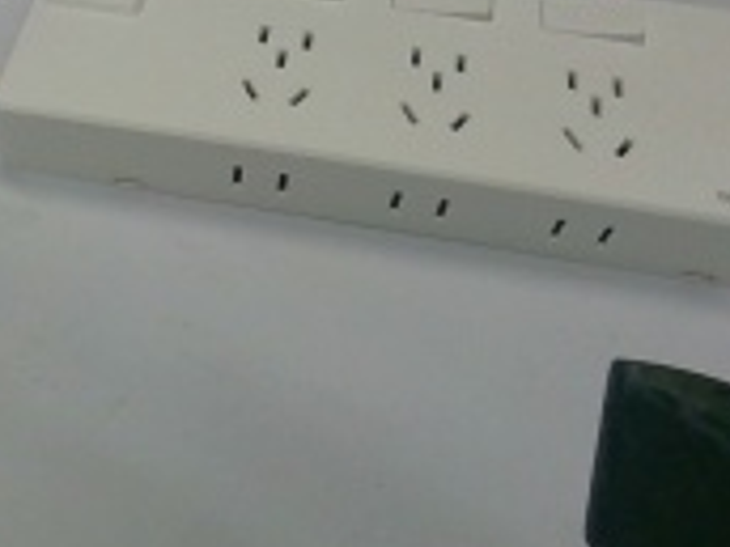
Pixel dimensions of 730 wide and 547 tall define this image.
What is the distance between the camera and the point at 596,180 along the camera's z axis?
261 mm

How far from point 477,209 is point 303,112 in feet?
0.177

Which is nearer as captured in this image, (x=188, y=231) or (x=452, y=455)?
(x=452, y=455)

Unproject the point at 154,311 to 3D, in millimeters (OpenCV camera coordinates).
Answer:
(-56, 10, 240)

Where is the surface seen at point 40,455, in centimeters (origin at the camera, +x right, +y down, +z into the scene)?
(-7.7, 4.3, 20.9)

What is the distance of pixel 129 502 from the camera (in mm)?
207

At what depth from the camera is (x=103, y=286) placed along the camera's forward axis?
242 mm

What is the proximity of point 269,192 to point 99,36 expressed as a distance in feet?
0.221

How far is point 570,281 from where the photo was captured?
0.272 metres

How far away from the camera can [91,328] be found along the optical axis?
0.233 metres

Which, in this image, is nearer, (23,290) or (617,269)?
(23,290)

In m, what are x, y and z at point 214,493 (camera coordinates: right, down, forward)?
(-0.035, 0.052, 0.213)

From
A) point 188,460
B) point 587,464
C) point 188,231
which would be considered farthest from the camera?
point 188,231

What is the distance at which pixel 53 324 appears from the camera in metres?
0.232

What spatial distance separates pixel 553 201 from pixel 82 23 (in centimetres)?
14.0

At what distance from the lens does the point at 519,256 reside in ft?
0.899

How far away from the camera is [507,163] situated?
259 mm

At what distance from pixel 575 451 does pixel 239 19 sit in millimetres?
152

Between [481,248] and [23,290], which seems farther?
[481,248]

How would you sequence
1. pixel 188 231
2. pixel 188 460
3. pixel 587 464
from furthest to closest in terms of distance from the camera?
pixel 188 231
pixel 587 464
pixel 188 460

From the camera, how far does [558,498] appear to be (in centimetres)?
23.1

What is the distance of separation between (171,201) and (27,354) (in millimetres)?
64

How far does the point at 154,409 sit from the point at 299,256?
62 millimetres
